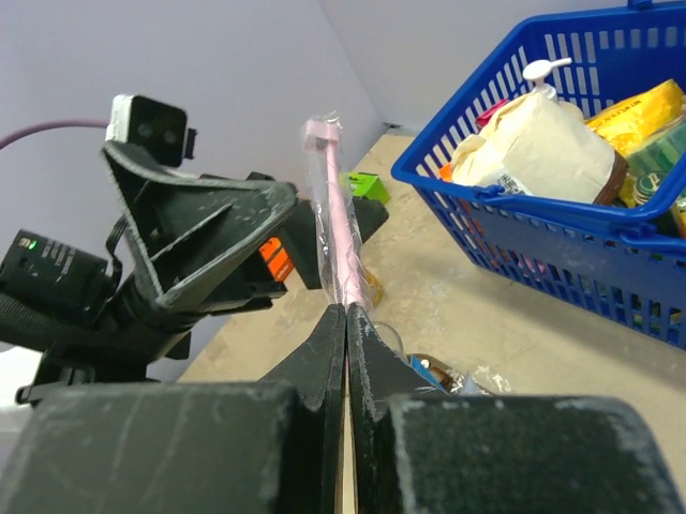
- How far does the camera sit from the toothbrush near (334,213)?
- 17.9 centimeters
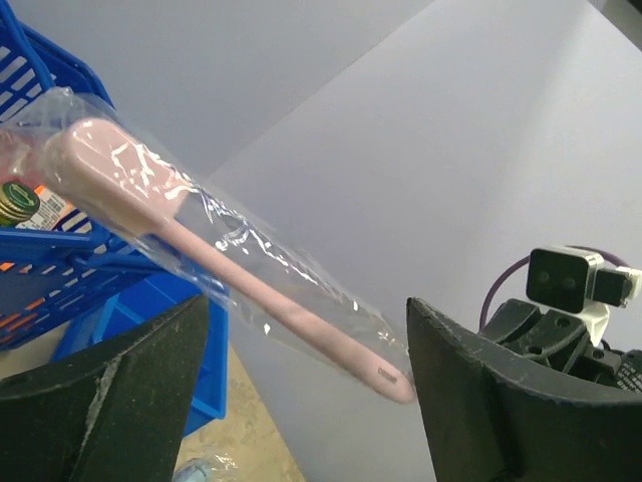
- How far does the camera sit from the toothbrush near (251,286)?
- 15.1 centimeters
